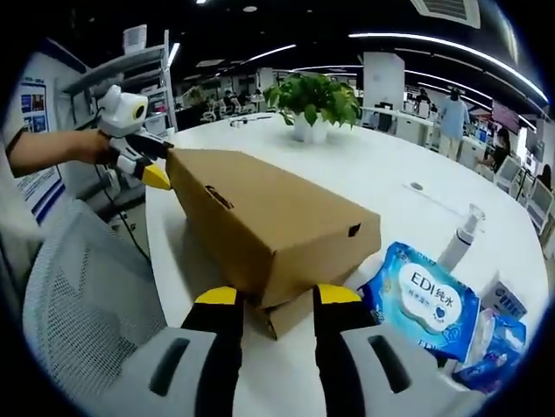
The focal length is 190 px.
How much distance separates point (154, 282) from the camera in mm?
240

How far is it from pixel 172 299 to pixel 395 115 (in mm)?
3426

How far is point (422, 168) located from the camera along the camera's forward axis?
495 mm

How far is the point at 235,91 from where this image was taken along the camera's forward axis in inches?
214.05

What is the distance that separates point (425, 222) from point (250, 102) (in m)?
5.996

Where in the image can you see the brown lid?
(260, 208)

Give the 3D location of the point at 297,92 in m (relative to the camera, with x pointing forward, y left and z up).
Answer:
(0.552, -0.069, 0.405)

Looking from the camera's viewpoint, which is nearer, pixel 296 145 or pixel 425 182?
pixel 425 182

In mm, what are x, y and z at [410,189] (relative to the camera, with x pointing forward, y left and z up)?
(387, -343, 47)

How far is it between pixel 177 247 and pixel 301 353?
252mm

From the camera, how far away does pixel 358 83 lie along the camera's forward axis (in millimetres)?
4407

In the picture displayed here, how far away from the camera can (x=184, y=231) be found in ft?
1.026

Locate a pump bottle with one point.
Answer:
(459, 241)

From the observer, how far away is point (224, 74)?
5.058 metres

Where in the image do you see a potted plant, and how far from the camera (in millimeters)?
[313, 103], 571 millimeters

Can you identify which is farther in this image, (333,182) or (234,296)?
(333,182)

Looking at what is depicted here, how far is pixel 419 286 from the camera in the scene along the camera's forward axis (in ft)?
0.501

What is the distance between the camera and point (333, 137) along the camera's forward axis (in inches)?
30.79

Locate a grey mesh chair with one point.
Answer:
(83, 304)

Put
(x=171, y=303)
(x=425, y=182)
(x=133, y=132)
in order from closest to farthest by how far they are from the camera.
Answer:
(x=171, y=303) < (x=133, y=132) < (x=425, y=182)

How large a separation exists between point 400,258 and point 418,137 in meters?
3.082
